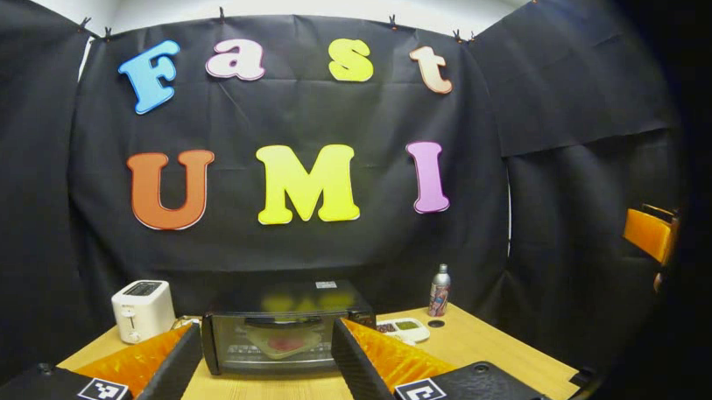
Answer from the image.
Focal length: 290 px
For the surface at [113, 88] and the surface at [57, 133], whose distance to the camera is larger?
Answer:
surface at [113, 88]
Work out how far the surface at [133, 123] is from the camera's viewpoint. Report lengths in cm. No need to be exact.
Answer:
72
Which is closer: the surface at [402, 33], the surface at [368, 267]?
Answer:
surface at [368, 267]
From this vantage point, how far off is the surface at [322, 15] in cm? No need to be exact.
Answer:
103
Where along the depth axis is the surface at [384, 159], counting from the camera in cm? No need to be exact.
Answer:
100
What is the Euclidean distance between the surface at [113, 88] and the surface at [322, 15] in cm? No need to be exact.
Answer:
98
